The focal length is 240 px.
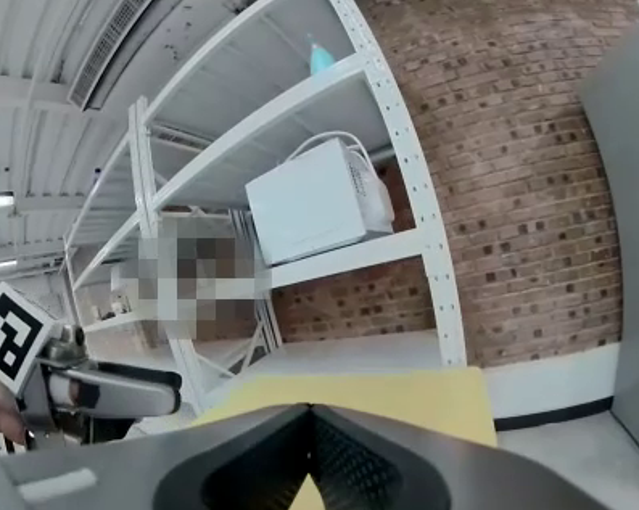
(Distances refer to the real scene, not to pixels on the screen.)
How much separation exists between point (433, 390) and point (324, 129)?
30.11 inches

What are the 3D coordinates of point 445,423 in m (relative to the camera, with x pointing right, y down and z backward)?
(0.189, 0.245, -0.284)

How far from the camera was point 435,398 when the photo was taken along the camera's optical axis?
1.160ft

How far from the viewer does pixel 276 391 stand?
0.536m

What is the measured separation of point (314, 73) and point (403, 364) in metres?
0.918

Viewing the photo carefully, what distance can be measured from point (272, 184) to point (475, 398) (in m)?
0.630

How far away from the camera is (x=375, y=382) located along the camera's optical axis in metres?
0.467

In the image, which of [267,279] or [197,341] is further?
[197,341]

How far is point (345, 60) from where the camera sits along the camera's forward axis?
18.64 inches

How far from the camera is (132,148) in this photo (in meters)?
0.882

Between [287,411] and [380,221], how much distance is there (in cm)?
65.7

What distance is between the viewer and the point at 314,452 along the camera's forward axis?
0.090 m

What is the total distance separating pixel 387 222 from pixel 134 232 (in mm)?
1128

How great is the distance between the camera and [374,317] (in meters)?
1.148

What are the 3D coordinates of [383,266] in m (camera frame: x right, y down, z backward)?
(0.302, 0.050, -1.114)

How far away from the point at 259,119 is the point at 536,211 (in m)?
1.087

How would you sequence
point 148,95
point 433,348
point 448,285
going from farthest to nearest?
point 148,95 → point 433,348 → point 448,285

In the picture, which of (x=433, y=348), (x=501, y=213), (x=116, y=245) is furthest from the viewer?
(x=116, y=245)

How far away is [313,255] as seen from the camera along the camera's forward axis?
0.595m

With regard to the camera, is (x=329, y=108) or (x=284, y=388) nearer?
(x=284, y=388)

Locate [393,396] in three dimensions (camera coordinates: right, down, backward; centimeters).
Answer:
(14.1, 26.3, -39.7)

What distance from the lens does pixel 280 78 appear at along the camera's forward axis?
93.5 cm
